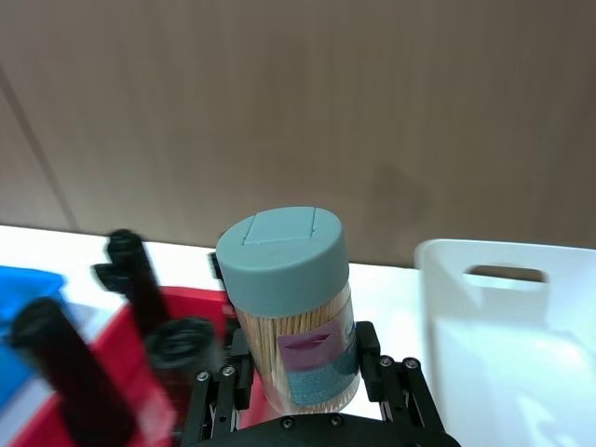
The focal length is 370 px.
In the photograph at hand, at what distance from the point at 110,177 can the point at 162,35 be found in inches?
9.67

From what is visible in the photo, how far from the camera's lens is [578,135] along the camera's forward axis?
382 mm

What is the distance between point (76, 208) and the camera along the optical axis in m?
0.629

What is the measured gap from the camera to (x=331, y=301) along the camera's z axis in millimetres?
123

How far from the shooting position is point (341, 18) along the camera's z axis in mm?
375

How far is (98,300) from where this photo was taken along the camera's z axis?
51.9 centimetres

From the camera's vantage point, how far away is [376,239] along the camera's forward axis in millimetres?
517

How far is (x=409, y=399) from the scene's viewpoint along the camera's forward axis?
0.130 meters

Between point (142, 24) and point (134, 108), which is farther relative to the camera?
point (134, 108)

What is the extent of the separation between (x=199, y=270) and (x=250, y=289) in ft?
1.526

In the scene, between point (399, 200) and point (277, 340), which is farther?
point (399, 200)

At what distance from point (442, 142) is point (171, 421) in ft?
1.361

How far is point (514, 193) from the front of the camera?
0.433 meters

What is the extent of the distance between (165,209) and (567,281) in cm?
53.7

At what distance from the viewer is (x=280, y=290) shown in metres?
0.115

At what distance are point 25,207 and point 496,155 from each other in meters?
0.761

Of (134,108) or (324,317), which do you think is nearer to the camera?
(324,317)

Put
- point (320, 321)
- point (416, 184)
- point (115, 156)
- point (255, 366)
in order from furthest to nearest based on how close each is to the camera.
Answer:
1. point (115, 156)
2. point (416, 184)
3. point (255, 366)
4. point (320, 321)

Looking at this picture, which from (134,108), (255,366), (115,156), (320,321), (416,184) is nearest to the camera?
(320,321)

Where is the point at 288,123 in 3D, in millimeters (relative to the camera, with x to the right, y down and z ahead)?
(-10, -124, 452)

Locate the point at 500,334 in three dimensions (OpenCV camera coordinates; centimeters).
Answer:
(23.2, 12.6, 41.4)

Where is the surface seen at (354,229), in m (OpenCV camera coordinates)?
(0.082, 0.008, 0.517)

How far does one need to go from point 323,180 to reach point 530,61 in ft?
0.832
